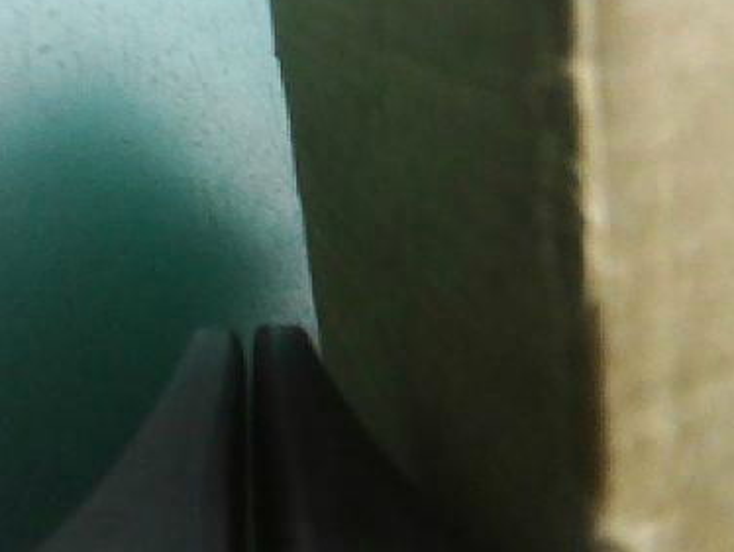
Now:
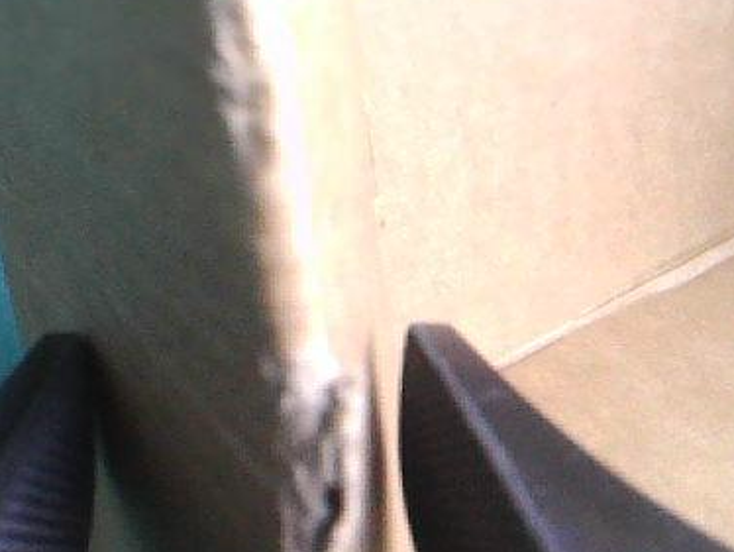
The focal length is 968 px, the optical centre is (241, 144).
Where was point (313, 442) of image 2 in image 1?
moved
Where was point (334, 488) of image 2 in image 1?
moved
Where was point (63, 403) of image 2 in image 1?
on the gripper
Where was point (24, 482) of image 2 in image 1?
on the gripper
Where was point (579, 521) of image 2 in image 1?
on the gripper
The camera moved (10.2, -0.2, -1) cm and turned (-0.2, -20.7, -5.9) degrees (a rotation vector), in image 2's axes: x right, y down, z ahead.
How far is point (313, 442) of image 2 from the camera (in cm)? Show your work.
In image 1: it moved, so can't triangulate
Estimated depth ≈ 9.0 cm
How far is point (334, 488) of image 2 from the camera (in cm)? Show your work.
In image 1: it moved, so can't triangulate
Estimated depth ≈ 9.3 cm
